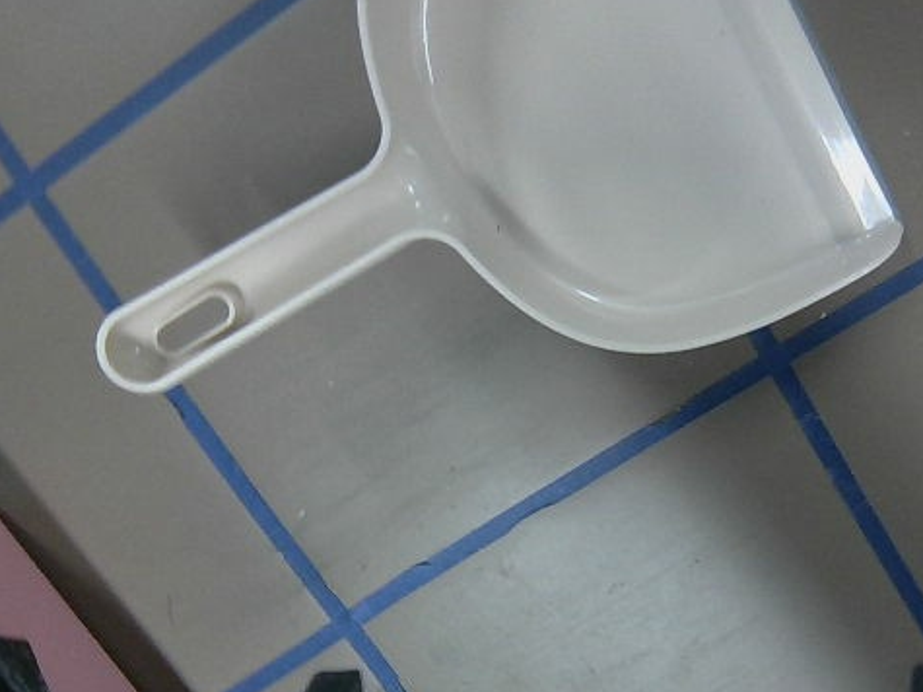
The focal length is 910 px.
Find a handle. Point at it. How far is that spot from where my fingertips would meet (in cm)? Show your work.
Where the fingertips would meet: pixel (637, 676), depth: about 15.9 cm
Handle: pixel (212, 308), depth: about 32.8 cm
Forward = object depth - fingertip depth = 32.8 - 15.9 = 16.9 cm
Right of the fingertips: about -14.1 cm
Down from the fingertips: about -9.2 cm
Straight-line distance = sqrt(forward^2 + right^2 + down^2) = sqrt(16.9^2 + (-14.1)^2 + (-9.2)^2) = 23.9 cm
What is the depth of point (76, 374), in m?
0.412
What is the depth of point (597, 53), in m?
0.371
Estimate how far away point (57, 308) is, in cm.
40.5
